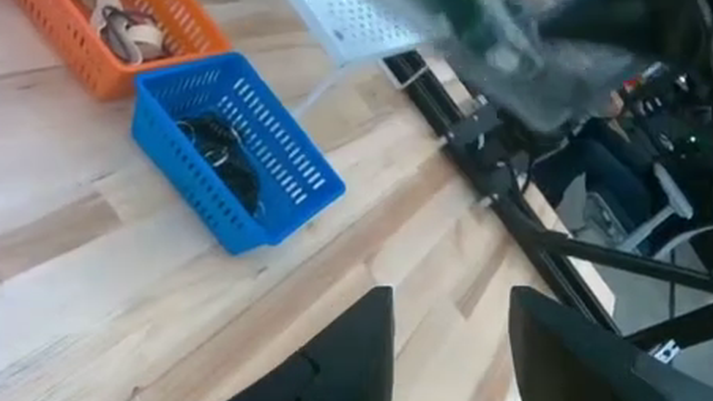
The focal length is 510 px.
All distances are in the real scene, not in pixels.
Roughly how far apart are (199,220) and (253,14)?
0.294 meters

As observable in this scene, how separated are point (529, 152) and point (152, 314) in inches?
21.33

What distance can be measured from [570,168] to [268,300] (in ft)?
7.720

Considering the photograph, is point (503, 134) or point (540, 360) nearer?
point (540, 360)

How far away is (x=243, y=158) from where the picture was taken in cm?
44.1

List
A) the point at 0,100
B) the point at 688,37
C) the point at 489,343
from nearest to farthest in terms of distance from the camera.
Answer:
1. the point at 688,37
2. the point at 0,100
3. the point at 489,343

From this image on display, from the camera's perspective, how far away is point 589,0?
0.909 feet

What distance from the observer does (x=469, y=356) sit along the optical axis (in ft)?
1.790

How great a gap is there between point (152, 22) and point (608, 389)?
1.637 feet

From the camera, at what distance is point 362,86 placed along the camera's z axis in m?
0.680

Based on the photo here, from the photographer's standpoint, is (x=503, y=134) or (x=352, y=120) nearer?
(x=352, y=120)

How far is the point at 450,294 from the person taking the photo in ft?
1.897

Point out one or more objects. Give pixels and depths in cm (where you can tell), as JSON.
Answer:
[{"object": "orange basket", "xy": [95, 8]}, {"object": "blue basket", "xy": [237, 152], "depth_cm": 44.2}]

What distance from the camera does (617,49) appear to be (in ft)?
0.908

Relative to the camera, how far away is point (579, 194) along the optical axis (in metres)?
2.443

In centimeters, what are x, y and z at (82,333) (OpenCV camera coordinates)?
(-16.5, 8.1, 32.6)

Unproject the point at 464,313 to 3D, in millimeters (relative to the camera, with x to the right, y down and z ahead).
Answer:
(126, 131, 579)

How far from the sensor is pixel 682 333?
65.9 centimetres
